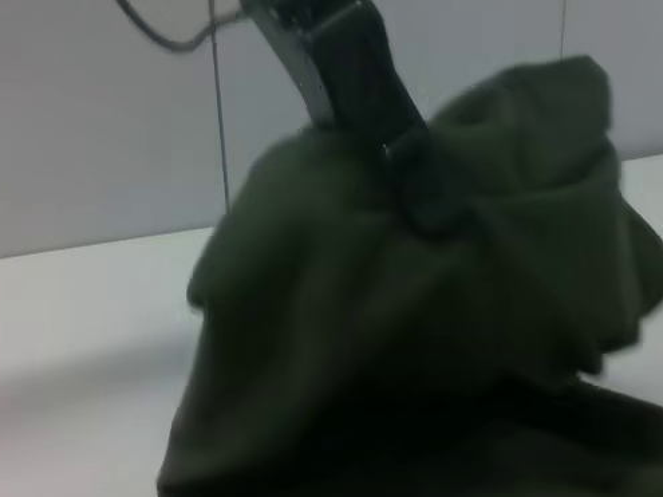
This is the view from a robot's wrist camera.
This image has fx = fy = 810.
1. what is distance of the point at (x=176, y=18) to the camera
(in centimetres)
71.1 centimetres
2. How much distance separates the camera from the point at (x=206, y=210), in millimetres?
774 millimetres
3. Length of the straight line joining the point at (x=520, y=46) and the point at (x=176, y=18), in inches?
14.7 inches
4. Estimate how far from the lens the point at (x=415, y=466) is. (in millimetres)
378 millimetres
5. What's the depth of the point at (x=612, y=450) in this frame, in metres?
0.382 metres
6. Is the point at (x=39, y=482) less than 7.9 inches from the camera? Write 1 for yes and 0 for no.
0
